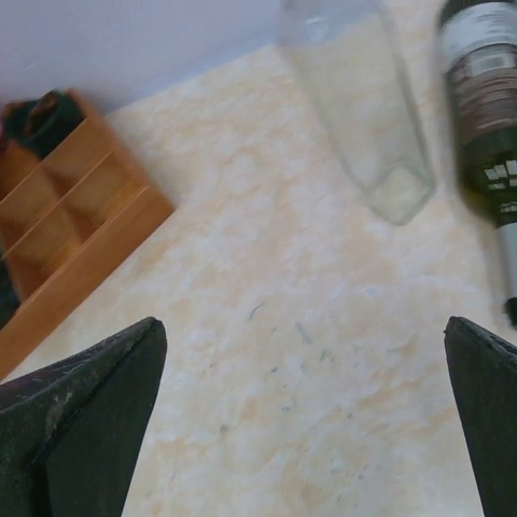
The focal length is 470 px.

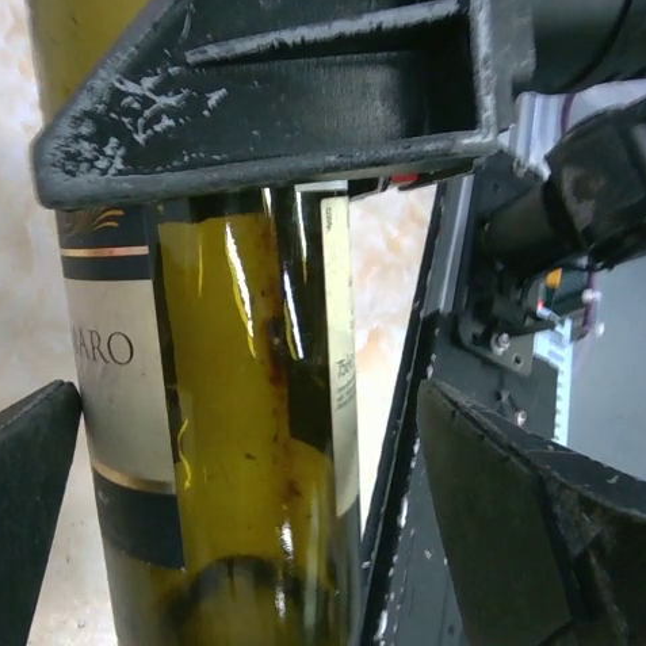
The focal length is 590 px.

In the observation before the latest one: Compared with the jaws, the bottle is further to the right in the image.
